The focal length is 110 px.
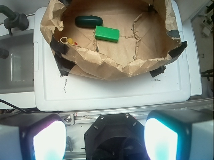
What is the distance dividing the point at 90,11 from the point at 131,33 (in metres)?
0.14

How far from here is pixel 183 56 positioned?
34.6cm

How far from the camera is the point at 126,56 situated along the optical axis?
31.7cm

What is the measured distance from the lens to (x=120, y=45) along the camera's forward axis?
1.051 feet

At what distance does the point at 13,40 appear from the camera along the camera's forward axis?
0.39 metres

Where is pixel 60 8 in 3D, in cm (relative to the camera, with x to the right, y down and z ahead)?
(-8.7, -15.4, 22.0)

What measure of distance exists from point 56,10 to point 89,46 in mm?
130

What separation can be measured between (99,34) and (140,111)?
26.1 cm

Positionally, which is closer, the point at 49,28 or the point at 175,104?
the point at 49,28

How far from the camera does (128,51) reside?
0.32 meters

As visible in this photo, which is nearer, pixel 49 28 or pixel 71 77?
pixel 49 28

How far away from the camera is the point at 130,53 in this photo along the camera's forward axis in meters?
0.32

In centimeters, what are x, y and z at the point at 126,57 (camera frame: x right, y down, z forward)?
(7.3, -6.9, 31.6)

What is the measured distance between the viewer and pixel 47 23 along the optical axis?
21.1 centimetres

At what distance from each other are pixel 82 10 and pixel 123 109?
1.087 ft

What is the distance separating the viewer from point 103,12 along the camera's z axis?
32.8 cm
